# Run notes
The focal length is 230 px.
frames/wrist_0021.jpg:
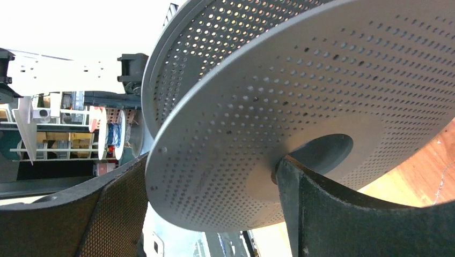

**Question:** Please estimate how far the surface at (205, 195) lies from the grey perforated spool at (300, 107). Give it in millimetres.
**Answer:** 68 mm

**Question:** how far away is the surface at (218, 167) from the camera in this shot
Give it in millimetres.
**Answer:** 112 mm

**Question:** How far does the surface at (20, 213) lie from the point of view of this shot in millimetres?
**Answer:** 50 mm

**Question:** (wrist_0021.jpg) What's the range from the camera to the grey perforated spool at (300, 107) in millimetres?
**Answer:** 100 mm

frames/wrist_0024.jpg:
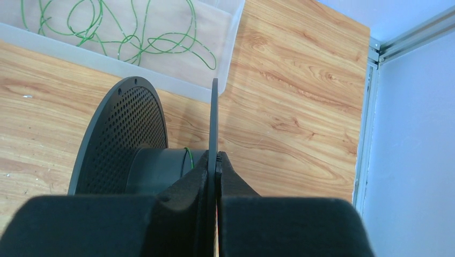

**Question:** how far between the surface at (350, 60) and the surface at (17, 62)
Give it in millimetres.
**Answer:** 553 mm

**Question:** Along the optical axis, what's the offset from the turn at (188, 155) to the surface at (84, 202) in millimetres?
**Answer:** -147 mm

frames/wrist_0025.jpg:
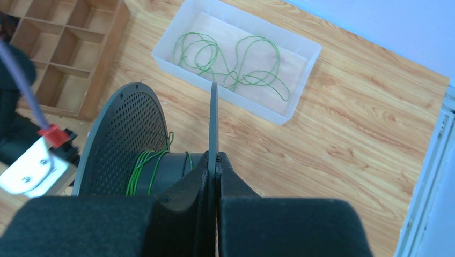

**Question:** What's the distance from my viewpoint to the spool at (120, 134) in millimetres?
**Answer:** 148 mm

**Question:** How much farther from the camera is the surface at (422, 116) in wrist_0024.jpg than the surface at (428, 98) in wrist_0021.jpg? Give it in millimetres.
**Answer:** 304 mm

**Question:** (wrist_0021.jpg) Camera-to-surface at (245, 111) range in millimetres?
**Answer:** 93 mm

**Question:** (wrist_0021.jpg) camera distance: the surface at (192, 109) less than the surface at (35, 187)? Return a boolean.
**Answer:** true

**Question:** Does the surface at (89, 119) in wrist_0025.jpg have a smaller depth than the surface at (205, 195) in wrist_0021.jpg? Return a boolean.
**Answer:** false

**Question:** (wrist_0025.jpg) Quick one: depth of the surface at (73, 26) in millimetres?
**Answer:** 456 mm

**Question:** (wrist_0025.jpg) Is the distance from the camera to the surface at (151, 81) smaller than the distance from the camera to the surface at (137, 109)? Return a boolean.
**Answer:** false

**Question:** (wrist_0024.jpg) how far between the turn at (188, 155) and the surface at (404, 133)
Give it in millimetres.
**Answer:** 461 mm

